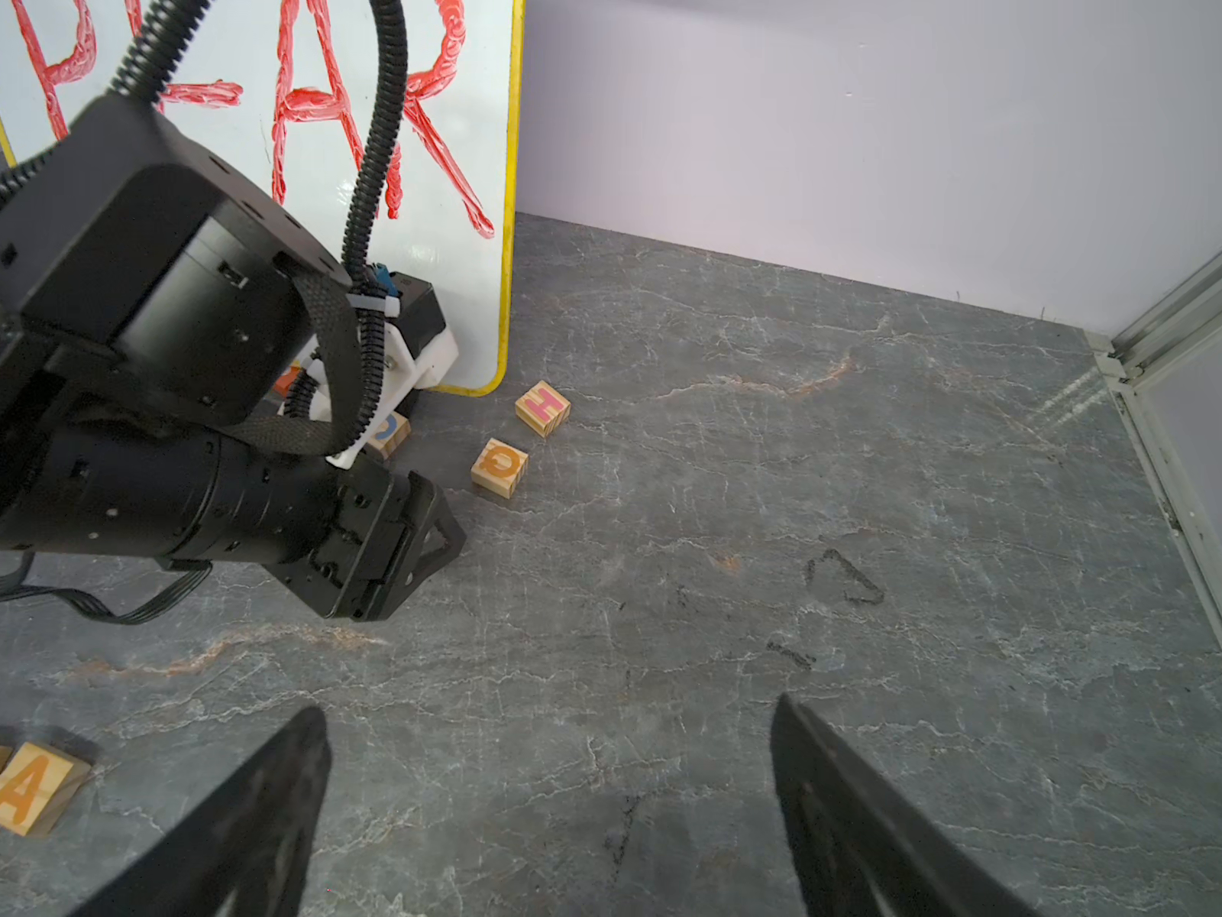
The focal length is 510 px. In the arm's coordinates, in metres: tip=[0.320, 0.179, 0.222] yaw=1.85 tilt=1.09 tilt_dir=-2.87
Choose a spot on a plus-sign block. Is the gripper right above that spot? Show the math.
Plus-sign block: at (541, 409)
Spot straight below the gripper: (540, 810)
Offset right in the image: about -0.003 m
Offset up in the image: about 0.233 m
Image right, in the arm's axes = (cos(yaw), sin(yaw)) = (cos(1.85), sin(1.85)) = (-0.276, 0.961)
Image up, in the arm's axes = (-sin(yaw), cos(yaw)) = (-0.961, -0.276)
Move = offset right * image right + offset up * image up = -0.003 * (-0.276, 0.961) + 0.233 * (-0.961, -0.276) = (-0.223, -0.067) m
New position = tip + move = (0.320, 0.179) + (-0.223, -0.067) = (0.097, 0.112) m
Distance to move = sqrt((-0.223)^2 + (-0.067)^2) = 0.233 m
Lined up (within 0.02 m)? 0.233 >= 0.02, so no
